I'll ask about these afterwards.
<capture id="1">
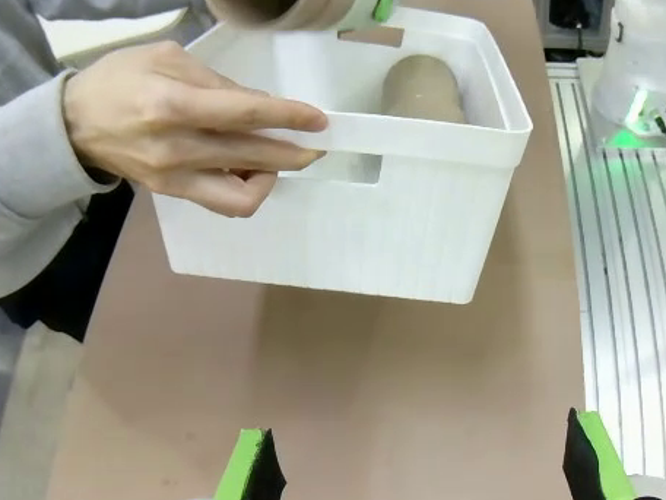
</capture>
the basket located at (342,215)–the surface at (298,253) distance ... 5.0 cm
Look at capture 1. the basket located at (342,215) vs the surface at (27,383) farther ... the surface at (27,383)
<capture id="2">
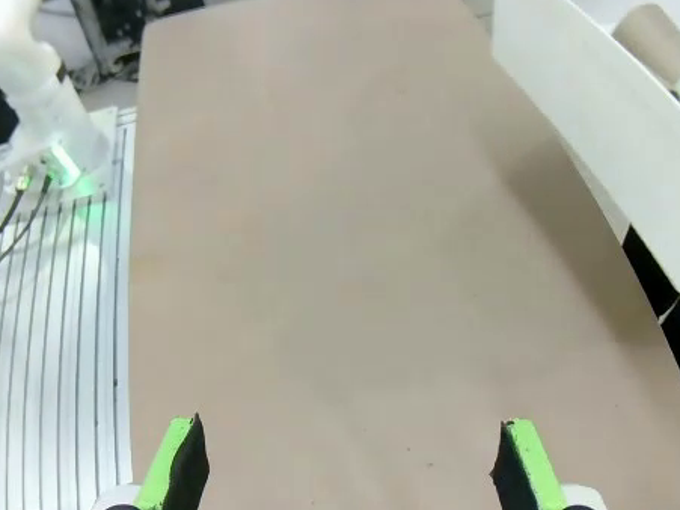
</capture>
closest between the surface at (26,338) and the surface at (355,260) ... the surface at (355,260)
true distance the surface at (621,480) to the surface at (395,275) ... 33.7 cm
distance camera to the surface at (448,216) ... 66.1 cm
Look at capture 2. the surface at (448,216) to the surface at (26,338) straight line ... 66.5 cm
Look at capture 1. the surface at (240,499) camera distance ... 10.2 cm
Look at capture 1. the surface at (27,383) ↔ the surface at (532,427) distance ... 182.6 cm
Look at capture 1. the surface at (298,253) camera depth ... 38.7 cm
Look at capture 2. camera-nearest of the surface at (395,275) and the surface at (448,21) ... the surface at (395,275)
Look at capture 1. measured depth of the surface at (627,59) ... 73.7 cm
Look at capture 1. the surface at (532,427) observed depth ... 47.4 cm
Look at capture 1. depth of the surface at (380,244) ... 37.2 cm
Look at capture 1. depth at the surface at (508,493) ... 44.5 cm
